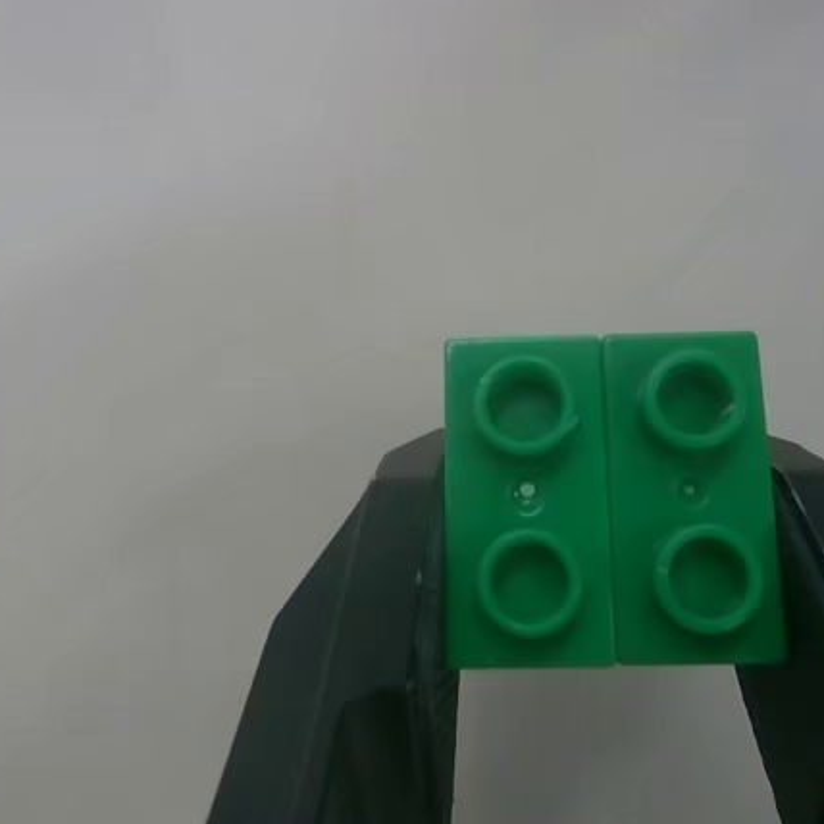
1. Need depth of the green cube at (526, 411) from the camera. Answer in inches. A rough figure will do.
3
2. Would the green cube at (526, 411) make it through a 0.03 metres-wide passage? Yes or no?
yes
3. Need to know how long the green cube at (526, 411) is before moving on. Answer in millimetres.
33
